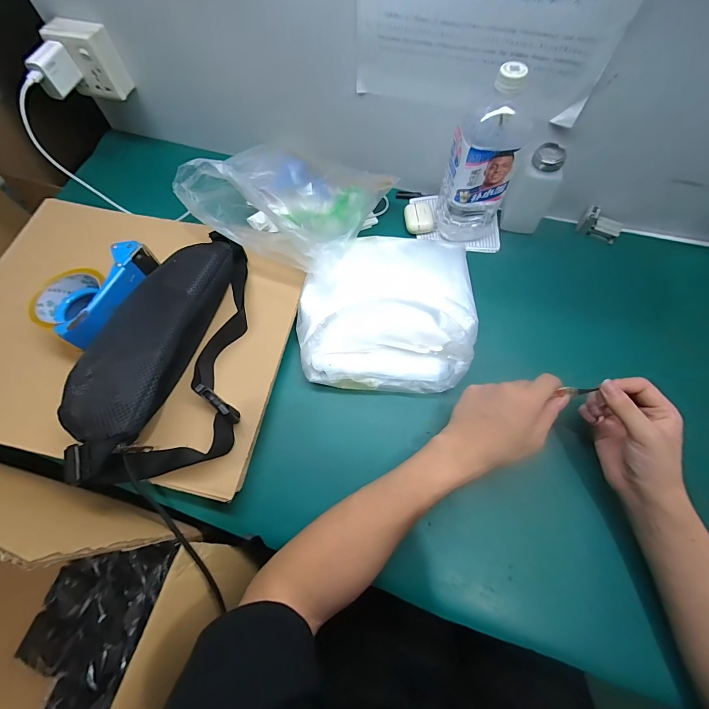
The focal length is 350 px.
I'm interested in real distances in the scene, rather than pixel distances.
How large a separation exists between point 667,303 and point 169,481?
0.719 meters

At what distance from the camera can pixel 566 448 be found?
0.425m

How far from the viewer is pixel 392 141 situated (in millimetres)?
537

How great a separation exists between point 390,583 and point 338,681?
110 mm

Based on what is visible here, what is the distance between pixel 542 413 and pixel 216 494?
13.95 inches

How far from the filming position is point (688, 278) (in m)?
0.537

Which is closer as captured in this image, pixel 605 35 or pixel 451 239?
pixel 605 35

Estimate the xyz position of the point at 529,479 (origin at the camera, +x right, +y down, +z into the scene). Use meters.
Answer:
(0.205, 0.147, 0.414)

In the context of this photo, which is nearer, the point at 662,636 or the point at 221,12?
the point at 662,636

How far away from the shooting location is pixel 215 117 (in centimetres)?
60.1

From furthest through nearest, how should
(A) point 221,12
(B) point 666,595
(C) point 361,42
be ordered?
(A) point 221,12 > (C) point 361,42 > (B) point 666,595

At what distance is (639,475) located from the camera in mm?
349

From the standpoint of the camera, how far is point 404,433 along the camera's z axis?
442 mm

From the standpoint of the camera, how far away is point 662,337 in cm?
51.4

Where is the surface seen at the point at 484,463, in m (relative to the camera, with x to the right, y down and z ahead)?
(0.126, 0.106, 0.341)

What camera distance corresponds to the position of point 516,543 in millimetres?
387

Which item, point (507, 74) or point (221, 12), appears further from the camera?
point (221, 12)

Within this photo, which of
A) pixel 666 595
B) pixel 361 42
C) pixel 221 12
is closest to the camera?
pixel 666 595

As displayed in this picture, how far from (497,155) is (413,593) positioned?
50.6 cm

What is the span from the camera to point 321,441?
436mm

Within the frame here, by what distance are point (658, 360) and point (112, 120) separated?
1013 millimetres

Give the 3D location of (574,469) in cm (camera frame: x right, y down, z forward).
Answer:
(25.8, 13.5, 41.5)

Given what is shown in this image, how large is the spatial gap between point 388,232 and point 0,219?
3.461 feet
